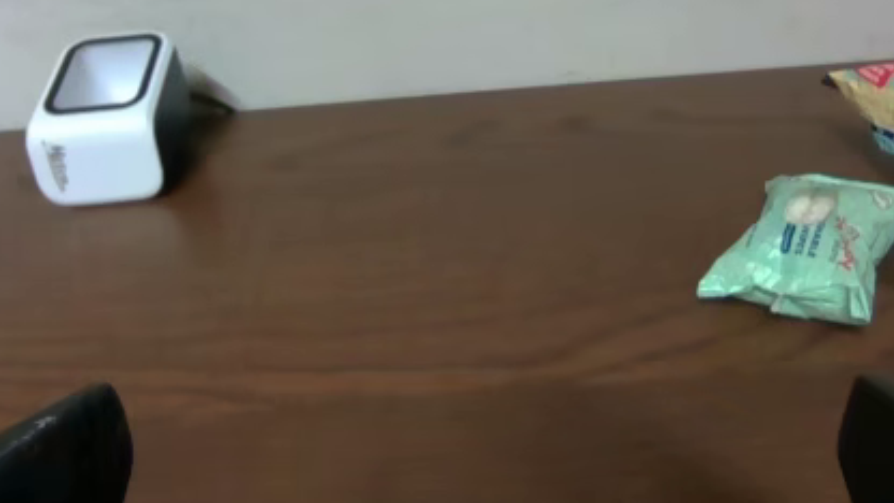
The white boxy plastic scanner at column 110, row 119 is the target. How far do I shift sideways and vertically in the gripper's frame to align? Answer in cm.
24.5 centimeters to the left / 7.5 centimeters down
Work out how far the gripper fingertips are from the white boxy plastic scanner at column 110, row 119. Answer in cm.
44.7 centimeters
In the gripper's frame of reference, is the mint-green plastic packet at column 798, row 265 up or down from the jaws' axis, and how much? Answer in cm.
10.6 centimeters down
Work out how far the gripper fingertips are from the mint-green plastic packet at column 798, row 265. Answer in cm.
30.1 centimeters
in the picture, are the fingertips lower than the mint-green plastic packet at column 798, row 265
yes
